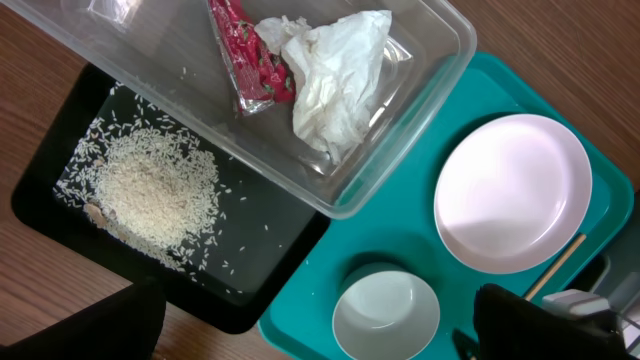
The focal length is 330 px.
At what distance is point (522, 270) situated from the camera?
1.280 ft

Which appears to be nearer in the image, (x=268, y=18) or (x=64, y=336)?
(x=64, y=336)

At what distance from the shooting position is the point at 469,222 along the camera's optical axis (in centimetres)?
38.8

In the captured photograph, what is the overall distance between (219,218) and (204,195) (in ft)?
0.10

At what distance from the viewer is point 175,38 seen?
322 millimetres

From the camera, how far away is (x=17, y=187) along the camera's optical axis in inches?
12.66

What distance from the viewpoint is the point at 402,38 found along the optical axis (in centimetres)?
33.0

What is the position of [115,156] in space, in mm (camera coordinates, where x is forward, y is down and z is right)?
(344, -26, -220)

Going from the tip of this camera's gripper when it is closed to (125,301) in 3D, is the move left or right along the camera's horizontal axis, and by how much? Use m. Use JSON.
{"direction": "left", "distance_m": 0.046}

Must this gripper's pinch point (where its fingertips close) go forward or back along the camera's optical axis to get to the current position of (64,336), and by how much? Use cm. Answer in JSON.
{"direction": "back", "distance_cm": 3.5}

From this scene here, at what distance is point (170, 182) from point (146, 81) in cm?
10.8

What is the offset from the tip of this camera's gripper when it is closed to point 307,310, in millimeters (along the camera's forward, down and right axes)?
(308, 127, -16)

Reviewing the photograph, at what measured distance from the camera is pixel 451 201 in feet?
1.25

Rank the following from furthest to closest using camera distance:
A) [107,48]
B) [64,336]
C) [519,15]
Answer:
[519,15]
[107,48]
[64,336]

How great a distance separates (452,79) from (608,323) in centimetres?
21.2

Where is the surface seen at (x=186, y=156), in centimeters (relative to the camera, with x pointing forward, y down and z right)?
(35.0, -2.7, -14.5)

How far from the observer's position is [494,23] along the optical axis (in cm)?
34.4

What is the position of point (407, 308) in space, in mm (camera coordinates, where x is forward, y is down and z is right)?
(406, 160, 108)

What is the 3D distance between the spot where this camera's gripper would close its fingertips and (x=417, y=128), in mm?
195

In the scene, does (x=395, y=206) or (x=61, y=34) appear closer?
(x=61, y=34)

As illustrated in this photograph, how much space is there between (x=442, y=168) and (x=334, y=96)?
157 millimetres

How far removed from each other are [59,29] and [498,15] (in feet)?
1.31

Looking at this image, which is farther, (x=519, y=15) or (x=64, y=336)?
(x=519, y=15)

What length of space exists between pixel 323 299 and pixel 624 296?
1.116ft

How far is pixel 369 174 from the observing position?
29.5cm

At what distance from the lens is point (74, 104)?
1.020 feet

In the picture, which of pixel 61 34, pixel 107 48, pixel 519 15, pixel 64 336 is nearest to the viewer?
pixel 64 336
